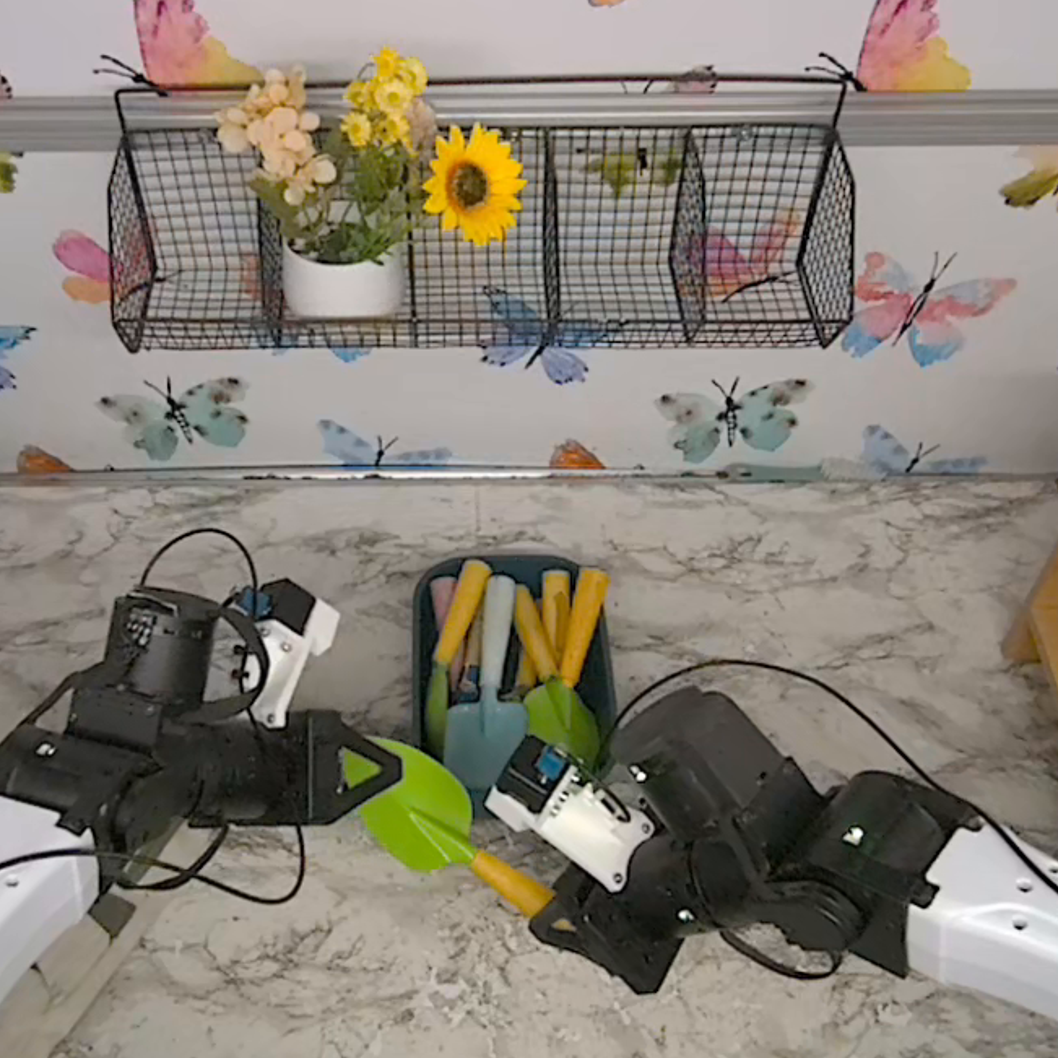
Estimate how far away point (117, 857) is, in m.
0.593
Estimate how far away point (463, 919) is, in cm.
94.1
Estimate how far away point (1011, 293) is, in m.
1.106
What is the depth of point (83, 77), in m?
0.949
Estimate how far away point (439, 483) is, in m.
1.256
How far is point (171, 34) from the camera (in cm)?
92.6
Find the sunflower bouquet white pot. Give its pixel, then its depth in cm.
(351, 173), 87.9 cm
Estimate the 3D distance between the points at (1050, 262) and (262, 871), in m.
0.846
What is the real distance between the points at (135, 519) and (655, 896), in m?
0.733
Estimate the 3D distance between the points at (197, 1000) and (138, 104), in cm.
68.0
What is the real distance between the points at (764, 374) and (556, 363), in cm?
20.3
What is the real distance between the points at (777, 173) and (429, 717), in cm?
51.1
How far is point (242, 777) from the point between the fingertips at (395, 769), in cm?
13.4
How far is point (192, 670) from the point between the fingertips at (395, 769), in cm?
18.7
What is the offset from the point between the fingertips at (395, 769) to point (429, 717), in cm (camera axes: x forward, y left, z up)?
19.0, -1.8, 1.6
